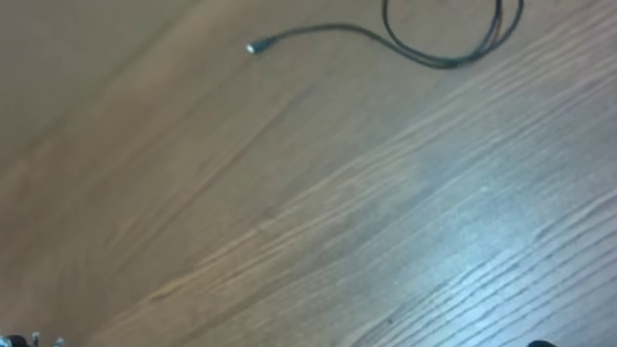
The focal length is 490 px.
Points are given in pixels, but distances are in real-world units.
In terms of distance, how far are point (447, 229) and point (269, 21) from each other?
0.37m

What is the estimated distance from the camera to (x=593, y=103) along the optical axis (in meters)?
0.46

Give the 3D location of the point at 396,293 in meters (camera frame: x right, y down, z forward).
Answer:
(0.089, 0.122, 0.490)

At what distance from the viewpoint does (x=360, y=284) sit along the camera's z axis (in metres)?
0.51

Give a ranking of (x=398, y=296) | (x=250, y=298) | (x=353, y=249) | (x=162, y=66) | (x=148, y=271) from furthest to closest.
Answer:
(x=162, y=66)
(x=148, y=271)
(x=250, y=298)
(x=353, y=249)
(x=398, y=296)

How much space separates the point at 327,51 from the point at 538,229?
12.43 inches

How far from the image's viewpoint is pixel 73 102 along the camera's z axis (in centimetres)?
80.6

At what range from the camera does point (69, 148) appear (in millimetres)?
786

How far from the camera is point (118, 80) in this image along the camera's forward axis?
77.6 centimetres

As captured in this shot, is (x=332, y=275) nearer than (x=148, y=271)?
Yes

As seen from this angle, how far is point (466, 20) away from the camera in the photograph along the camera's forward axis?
1.756 ft

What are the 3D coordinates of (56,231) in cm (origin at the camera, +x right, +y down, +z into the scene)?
(-40.2, 9.2, 74.8)

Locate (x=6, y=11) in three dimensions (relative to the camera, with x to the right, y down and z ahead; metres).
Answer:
(-0.408, -0.219, 0.638)

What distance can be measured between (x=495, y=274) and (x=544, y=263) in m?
0.04

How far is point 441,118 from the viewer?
1.700 ft

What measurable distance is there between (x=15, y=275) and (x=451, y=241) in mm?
691

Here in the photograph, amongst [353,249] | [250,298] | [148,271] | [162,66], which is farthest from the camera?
[162,66]

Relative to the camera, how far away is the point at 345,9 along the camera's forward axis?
2.004ft

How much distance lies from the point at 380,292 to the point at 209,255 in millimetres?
225

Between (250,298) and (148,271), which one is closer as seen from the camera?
(250,298)

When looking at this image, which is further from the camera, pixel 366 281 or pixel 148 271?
pixel 148 271

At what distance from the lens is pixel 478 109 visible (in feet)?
1.65

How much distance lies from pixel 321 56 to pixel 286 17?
0.09 m
